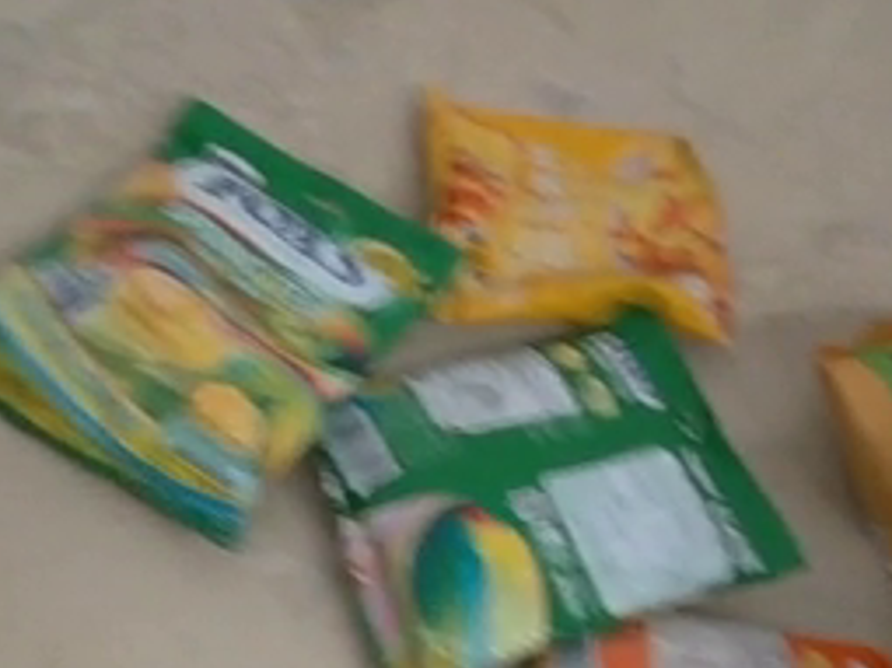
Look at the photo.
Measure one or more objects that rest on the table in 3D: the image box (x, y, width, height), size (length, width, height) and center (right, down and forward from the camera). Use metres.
- orange snack bag: [427, 91, 304, 252]; [0.135, 0.116, 0.032]; [0.060, -0.047, 0.613] m

